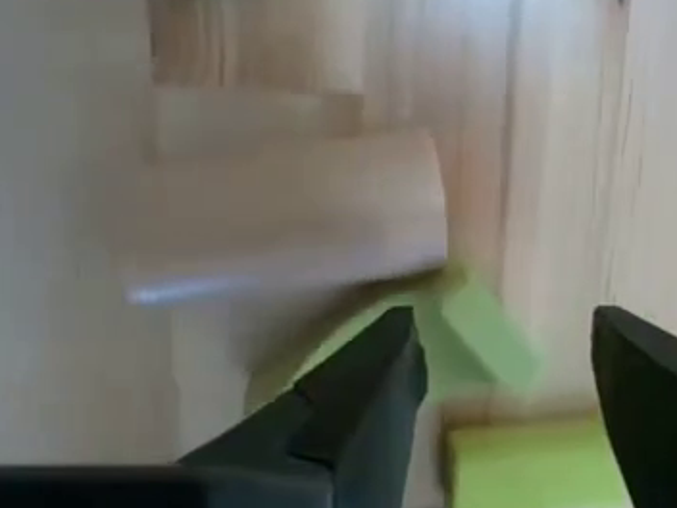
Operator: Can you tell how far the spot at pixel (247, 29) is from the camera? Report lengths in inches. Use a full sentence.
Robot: The spot at pixel (247, 29) lies at roughly 5.3 in from the camera.
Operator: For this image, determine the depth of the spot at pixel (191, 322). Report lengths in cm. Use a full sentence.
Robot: In camera coordinates, the spot at pixel (191, 322) has a depth of 15.5 cm.
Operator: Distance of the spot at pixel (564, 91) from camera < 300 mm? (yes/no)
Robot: Yes.
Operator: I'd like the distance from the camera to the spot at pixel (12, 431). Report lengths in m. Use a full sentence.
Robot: In camera coordinates, the spot at pixel (12, 431) has a depth of 0.162 m.
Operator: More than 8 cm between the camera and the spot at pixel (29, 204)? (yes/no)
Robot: Yes.
